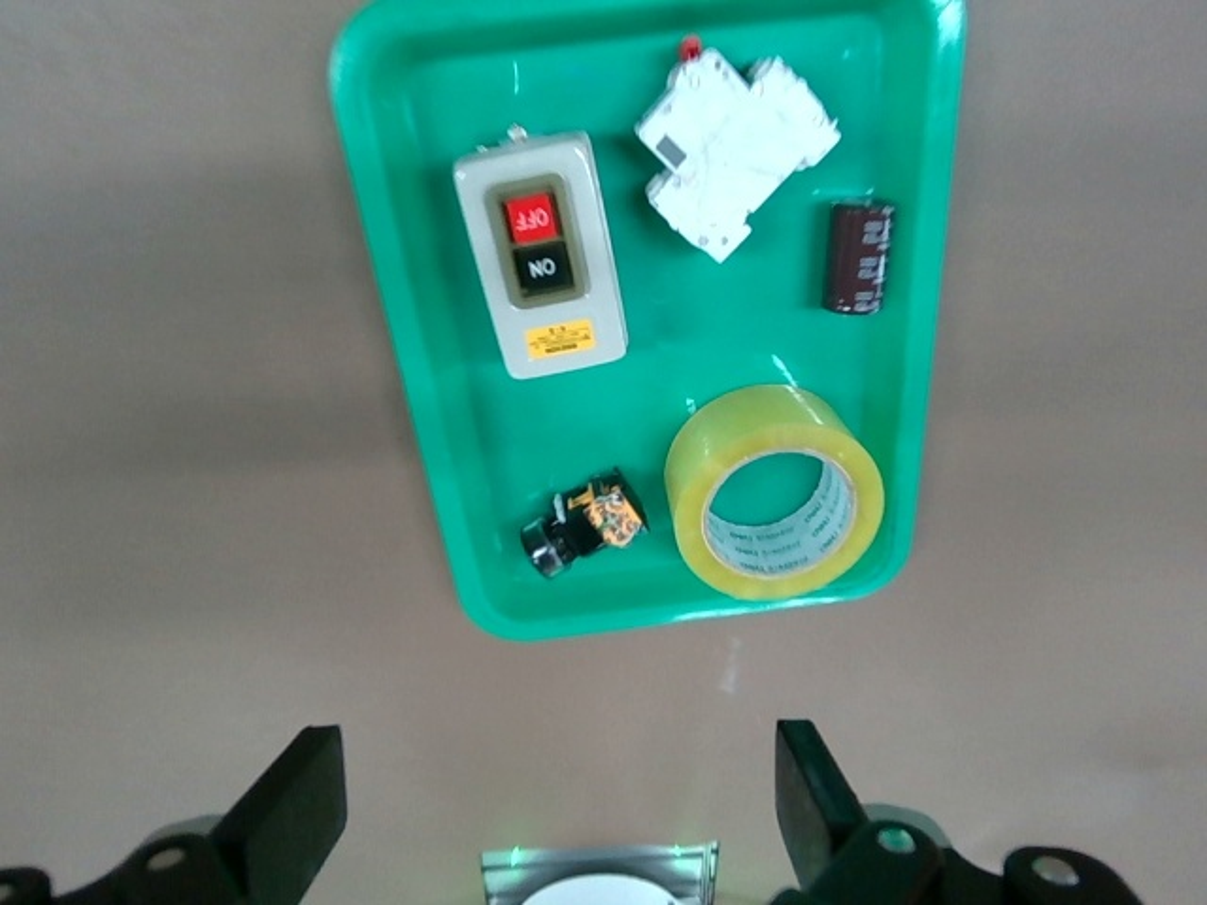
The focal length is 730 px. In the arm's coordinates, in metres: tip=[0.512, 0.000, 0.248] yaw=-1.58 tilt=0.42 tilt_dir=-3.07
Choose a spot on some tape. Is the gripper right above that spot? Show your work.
Tape: pixel (777, 560)
Where the gripper would land: (570, 350)
Offset right in the image ≈ 0.113 m
Offset up in the image ≈ -0.119 m
Image right, in the arm's axes = (cos(yaw), sin(yaw)) = (cos(-1.58), sin(-1.58)) = (-0.009, -1.000)
Image up, in the arm's axes = (-sin(yaw), cos(yaw)) = (1.000, -0.009)
Move = offset right · image right + offset up · image up = 0.113 · (-0.009, -1.000) + (-0.119) · (1.000, -0.009) = (-0.120, -0.112) m
New position = tip + move = (0.512, 0.000) + (-0.120, -0.112) = (0.392, -0.112) m
Distance to move = √((-0.120)² + (-0.112)²) = 0.164 m
Lined up (within 0.02 m)? 0.164 ≥ 0.02, so no
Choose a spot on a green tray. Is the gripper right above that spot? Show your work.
Green tray: pixel (434, 80)
Where the gripper would land: (570, 350)
Offset right in the image ≈ -0.053 m
Offset up in the image ≈ 0.127 m
Image right, in the arm's axes = (cos(yaw), sin(yaw)) = (cos(-1.58), sin(-1.58)) = (-0.009, -1.000)
Image up, in the arm's axes = (-sin(yaw), cos(yaw)) = (1.000, -0.009)
Move = offset right · image right + offset up · image up = -0.053 · (-0.009, -1.000) + 0.127 · (1.000, -0.009) = (0.127, 0.052) m
New position = tip + move = (0.512, 0.000) + (0.127, 0.052) = (0.639, 0.052) m
Distance to move = √(0.127² + 0.052²) = 0.137 m
Lined up (within 0.02 m)? 0.137 ≥ 0.02, so no
